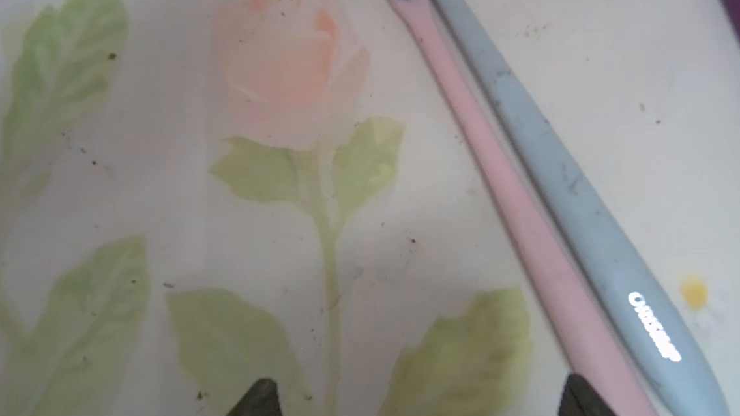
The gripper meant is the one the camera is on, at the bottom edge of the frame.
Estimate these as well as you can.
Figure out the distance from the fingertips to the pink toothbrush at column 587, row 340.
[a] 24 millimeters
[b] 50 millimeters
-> [b] 50 millimeters
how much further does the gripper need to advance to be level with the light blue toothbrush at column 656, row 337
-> 20 millimeters
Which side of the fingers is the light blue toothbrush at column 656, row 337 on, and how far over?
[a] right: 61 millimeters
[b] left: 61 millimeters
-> [a] right: 61 millimeters
